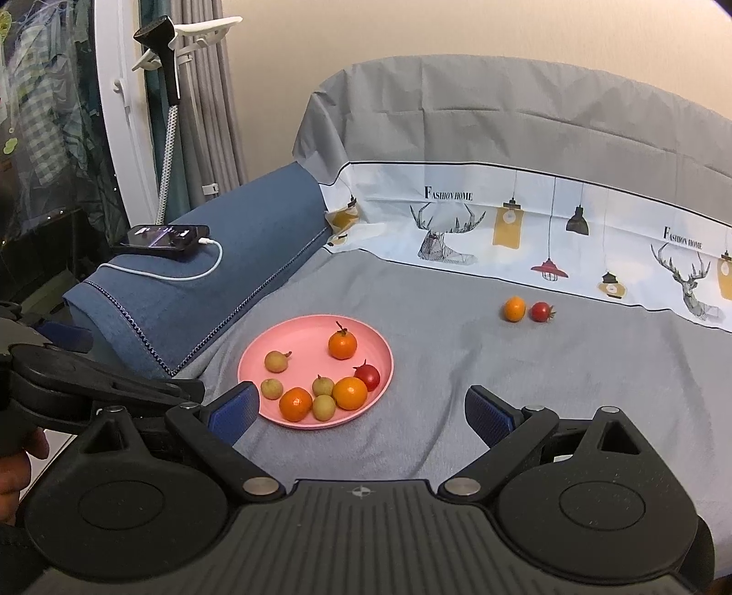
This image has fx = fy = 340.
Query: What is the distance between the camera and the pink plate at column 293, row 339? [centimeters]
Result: 48.3 centimeters
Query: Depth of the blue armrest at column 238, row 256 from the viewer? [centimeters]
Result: 50.0 centimeters
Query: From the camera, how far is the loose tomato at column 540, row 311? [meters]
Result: 0.489 meters
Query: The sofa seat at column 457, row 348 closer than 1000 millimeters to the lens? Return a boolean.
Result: True
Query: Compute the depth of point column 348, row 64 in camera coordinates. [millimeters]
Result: 801 millimeters
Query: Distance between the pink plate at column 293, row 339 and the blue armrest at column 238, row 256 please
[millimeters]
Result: 155 millimeters
